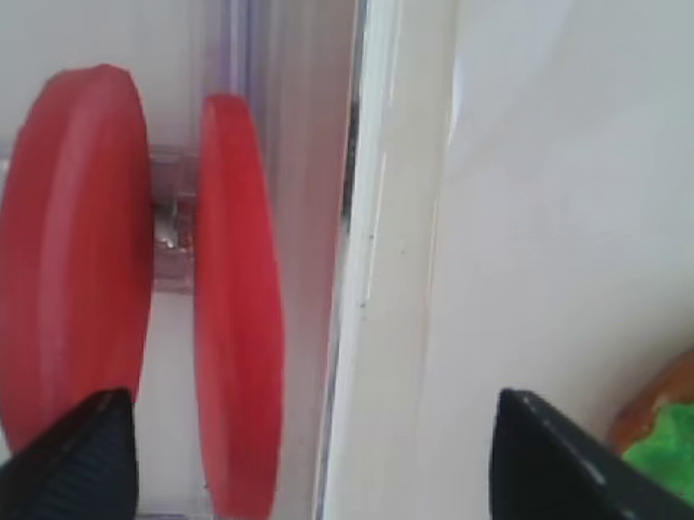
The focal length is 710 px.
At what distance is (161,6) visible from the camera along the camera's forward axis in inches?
6.35

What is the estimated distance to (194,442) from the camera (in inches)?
8.18

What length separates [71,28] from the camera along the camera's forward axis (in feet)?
0.530

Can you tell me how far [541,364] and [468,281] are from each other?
0.112 ft

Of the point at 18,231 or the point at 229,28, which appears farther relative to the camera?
the point at 229,28

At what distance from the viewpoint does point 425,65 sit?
172mm

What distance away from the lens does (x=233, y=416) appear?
0.109m

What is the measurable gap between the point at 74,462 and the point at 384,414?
0.128m

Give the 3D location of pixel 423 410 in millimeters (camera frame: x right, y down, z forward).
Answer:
(22, 44, 210)

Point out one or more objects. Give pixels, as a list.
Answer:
- clear holder [225, 70]

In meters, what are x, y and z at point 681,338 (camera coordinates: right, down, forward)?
(0.093, 0.022, 0.204)

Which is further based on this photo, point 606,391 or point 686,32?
point 606,391

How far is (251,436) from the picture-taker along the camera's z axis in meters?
0.109

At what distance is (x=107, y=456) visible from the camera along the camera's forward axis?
10.3 cm

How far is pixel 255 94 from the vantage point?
0.170 metres

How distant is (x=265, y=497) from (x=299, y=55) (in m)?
0.101

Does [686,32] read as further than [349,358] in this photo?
No

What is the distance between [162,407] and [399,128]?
103mm
